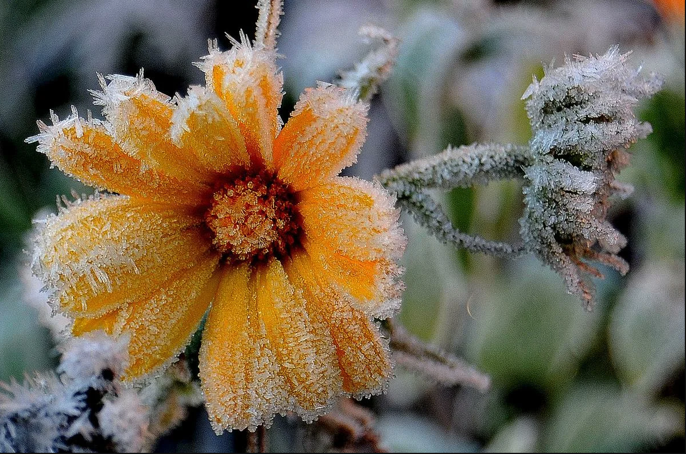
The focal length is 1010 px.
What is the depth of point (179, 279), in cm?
12.6
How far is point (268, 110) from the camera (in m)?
0.12
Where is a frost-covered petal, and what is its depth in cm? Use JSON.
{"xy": [111, 163], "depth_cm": 12.1}
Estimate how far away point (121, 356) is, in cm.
12.1
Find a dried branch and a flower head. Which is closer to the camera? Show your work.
Dried branch: at (433, 360), depth: about 15.4 cm
Flower head: at (229, 235), depth: about 13.0 cm
Depths: 13.0 < 15.4
Answer: flower head
